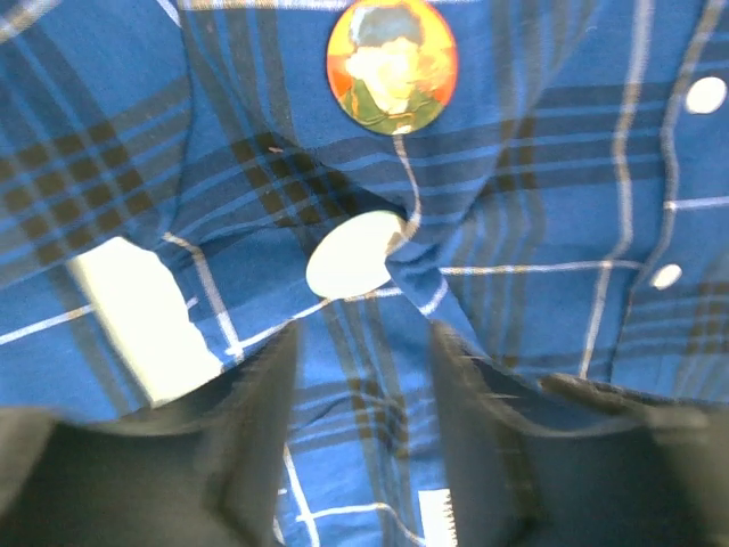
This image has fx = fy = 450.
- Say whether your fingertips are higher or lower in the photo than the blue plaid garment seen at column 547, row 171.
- In the photo, the fingertips appear lower than the blue plaid garment seen at column 547, row 171.
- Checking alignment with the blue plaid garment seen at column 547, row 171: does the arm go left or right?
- In the photo, the blue plaid garment seen at column 547, row 171 is found to the right of the gripper.
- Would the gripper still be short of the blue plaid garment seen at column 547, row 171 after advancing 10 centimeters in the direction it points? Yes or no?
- No.
